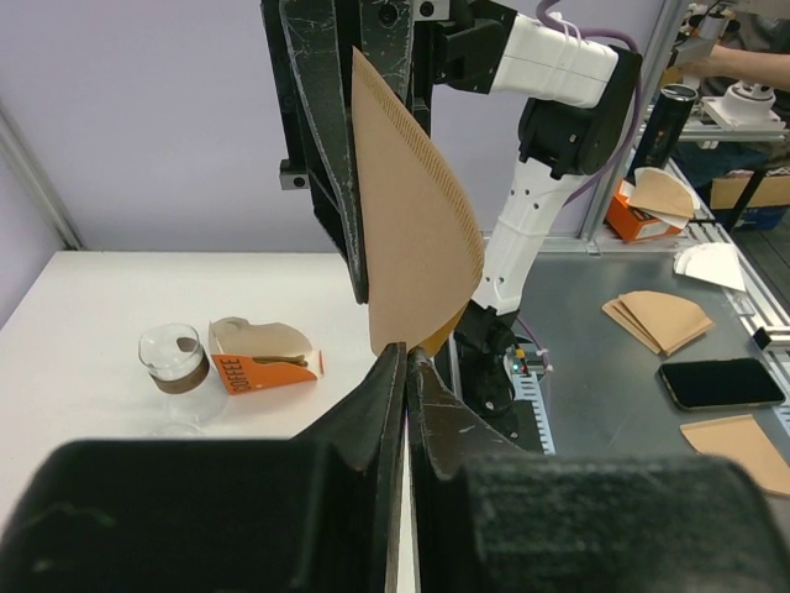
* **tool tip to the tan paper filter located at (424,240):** 38 mm.
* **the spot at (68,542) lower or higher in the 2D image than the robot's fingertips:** Lower.
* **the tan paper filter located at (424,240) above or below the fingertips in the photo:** Above.
